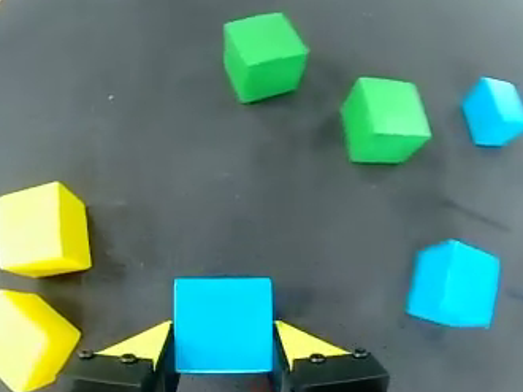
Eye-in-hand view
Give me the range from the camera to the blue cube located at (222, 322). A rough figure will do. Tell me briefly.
The distance between the lens and the blue cube located at (222, 322) is 4 in.

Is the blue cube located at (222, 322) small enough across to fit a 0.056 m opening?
Yes

